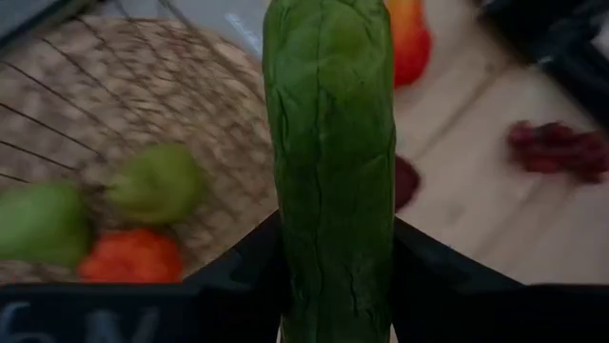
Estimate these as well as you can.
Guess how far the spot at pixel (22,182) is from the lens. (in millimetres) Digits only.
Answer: 314
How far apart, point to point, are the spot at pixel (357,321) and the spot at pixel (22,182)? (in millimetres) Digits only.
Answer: 385
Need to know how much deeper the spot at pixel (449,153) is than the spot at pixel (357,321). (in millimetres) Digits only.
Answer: 312
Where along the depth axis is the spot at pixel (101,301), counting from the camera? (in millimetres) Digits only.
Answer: 34
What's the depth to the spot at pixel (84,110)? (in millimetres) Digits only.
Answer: 331
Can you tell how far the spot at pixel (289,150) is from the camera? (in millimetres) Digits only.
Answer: 72
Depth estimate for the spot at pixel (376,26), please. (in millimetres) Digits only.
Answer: 67
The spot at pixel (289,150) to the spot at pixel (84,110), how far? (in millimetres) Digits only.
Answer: 358
